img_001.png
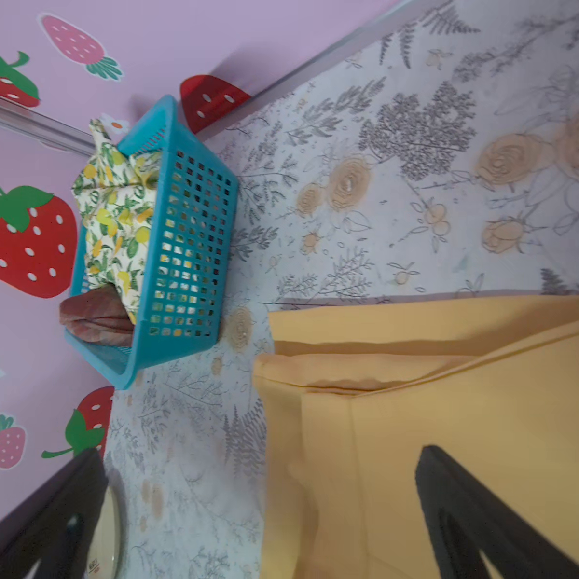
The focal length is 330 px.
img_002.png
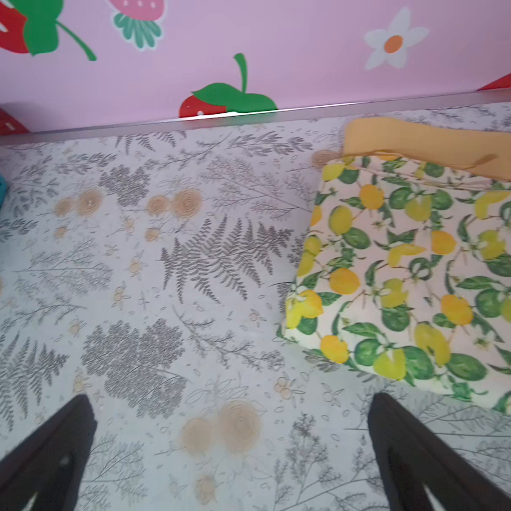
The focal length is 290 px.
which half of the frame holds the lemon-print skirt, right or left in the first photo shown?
Left
